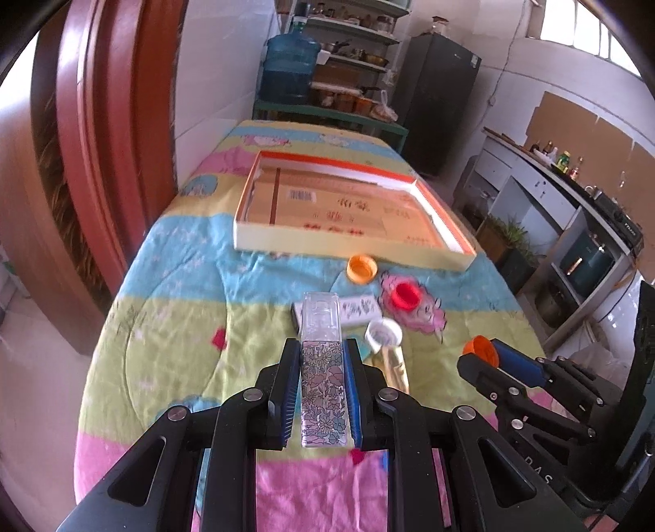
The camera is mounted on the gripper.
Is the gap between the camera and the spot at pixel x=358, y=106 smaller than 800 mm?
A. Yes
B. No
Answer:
B
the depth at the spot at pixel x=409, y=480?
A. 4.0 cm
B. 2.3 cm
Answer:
A
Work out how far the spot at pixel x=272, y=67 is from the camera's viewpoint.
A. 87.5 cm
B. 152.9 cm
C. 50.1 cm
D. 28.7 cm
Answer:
A
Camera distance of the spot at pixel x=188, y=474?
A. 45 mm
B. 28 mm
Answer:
A
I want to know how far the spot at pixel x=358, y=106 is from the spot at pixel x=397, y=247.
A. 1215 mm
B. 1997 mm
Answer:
A
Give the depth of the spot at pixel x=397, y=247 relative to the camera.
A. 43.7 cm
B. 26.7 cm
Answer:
B
